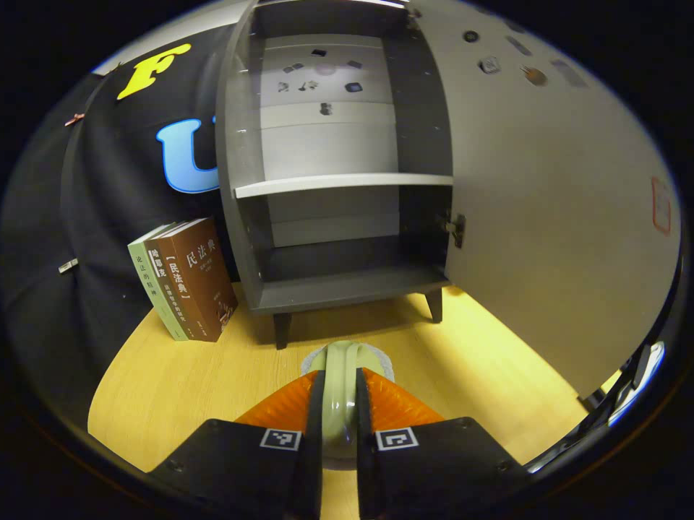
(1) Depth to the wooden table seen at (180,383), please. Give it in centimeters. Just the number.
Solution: 28.8
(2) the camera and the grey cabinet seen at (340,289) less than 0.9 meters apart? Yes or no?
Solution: Yes.
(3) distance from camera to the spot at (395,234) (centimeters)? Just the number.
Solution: 62.7
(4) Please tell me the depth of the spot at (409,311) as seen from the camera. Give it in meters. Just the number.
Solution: 0.500
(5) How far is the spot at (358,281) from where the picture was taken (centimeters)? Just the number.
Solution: 39.8
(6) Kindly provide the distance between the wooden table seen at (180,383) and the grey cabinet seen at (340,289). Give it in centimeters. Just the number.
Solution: 37.3
